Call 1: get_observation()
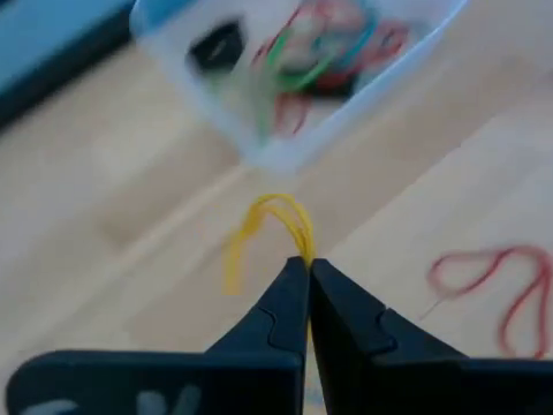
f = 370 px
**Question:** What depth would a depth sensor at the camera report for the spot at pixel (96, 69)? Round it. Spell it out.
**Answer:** thirty-one centimetres

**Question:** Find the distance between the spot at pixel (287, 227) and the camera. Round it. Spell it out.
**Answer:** twenty-seven centimetres

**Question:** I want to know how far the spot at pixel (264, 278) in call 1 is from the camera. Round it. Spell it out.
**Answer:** twenty-six centimetres

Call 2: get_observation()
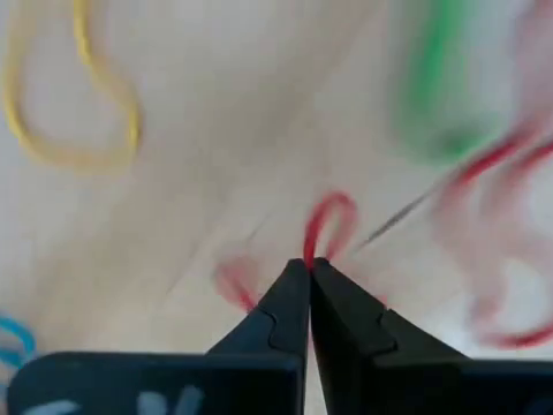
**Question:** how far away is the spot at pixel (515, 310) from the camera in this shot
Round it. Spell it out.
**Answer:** fifteen centimetres

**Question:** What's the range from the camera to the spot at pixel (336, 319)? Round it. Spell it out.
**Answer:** seven centimetres

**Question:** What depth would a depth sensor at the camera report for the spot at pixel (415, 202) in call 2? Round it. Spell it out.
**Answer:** thirteen centimetres

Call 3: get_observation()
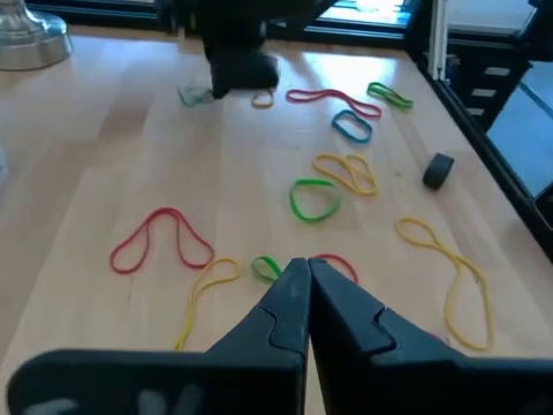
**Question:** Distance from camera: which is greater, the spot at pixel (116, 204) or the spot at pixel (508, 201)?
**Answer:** the spot at pixel (508, 201)

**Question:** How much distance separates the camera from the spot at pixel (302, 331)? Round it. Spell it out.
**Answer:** six centimetres

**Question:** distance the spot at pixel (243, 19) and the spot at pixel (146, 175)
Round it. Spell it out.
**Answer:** nineteen centimetres

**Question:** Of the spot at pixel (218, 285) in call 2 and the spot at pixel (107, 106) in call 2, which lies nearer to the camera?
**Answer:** the spot at pixel (107, 106) in call 2

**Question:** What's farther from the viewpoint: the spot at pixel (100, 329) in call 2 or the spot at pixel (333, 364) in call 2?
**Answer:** the spot at pixel (100, 329) in call 2

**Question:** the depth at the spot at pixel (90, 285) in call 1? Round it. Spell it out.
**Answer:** twenty-seven centimetres

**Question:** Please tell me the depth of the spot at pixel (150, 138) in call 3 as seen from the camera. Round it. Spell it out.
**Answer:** forty-three centimetres

